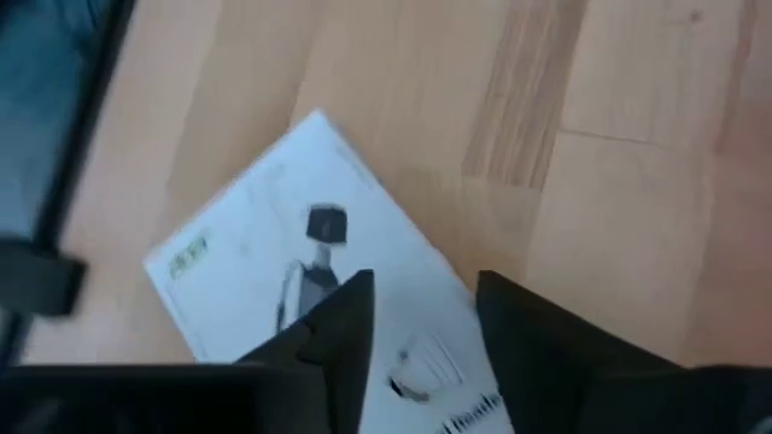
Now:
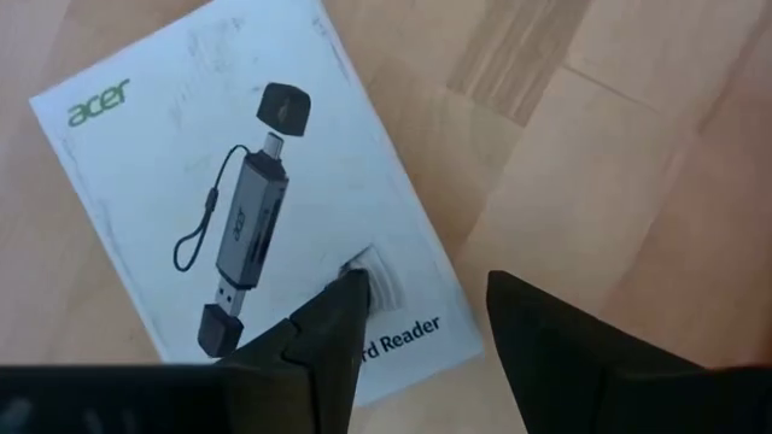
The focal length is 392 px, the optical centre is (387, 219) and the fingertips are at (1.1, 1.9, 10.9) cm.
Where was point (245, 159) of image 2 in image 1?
[302, 272]
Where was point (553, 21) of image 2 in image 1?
[540, 98]
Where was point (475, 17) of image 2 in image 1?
[472, 113]
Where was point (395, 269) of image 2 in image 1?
[449, 347]
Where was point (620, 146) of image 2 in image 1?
[641, 184]
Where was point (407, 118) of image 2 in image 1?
[433, 209]
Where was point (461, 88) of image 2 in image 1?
[474, 172]
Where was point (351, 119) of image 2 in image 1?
[381, 220]
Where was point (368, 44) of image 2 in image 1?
[387, 156]
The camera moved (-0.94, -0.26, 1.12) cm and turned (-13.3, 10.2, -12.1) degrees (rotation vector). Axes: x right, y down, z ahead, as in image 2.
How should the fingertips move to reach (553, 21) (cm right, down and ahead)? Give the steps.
Match in image 1: (540, 98)
Lens distortion: small
Corrected for the turn = (540, 98) rotated by (13.3, -10.2, 12.1) degrees = (506, 31)
Disparity in x = 506 - 553 = -47 px
Pixels from centre = 506 - 387 = 119 px
Depth = (focal length * move right - pixels from centre * move ahead) / disparity = (392 * (-0.94) - 119 * 1.12) / (-47) = (-368.48 - 133.28) / (-47) = -501.76 / (-47) = 10.7 cm
Right of the camera = (x - centre x) * depth / focal length = (553 - 387) * 10.7 / 392 = 4.5 cm
Down from the camera = (y - centre y) * depth / focal length = (21 - 219) * 10.7 / 392 = -5.4 cm
From the fingertips = (right, down, depth) - fingertips = (4.5, -5.4, 10.7) - (1.1, 1.9, 10.9) = (3.4, -7.3, -0.2) cm
Would the fingertips close on that exact spot? no
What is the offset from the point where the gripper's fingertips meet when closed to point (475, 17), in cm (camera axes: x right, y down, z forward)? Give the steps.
Match in image 1: (472, 113)
Lens distortion: small
Corrected for the turn = (472, 113) rotated by (13.3, -10.2, 12.1) degrees = (437, 27)
Disparity in x = 437 - 475 = -38 px
Pixels from centre = 437 - 387 = 50 px
Depth = (focal length * move right - pixels from centre * move ahead) / disparity = (392 * (-0.94) - 50 * 1.12) / (-38) = (-368.48 - 56) / (-38) = -424.48 / (-38) = 11.2 cm
Right of the camera = (x - centre x) * depth / focal length = (475 - 387) * 11.2 / 392 = 2.5 cm
Down from the camera = (y - centre y) * depth / focal length = (17 - 219) * 11.2 / 392 = -5.8 cm
From the fingertips = (right, down, depth) - fingertips = (2.5, -5.8, 11.2) - (1.1, 1.9, 10.9) = (1.4, -7.7, 0.3) cm
Would the fingertips close on that exact spot? no
